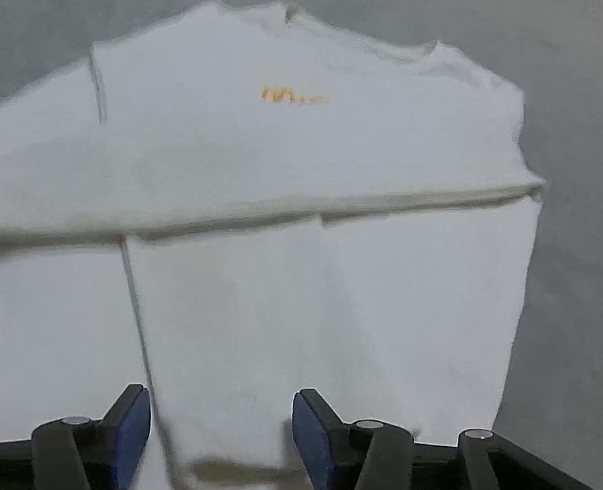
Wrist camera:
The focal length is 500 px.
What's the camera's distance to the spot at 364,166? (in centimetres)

Close to 27.9 centimetres.

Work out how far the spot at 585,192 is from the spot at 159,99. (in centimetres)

My estimate is 29.9 centimetres.

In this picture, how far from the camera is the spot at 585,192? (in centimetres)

Close to 31.2 centimetres.

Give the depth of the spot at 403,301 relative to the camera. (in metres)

About 0.214 metres from the camera.

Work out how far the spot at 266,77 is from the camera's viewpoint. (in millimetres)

That's 359 millimetres.

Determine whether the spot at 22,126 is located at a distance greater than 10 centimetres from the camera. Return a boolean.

True

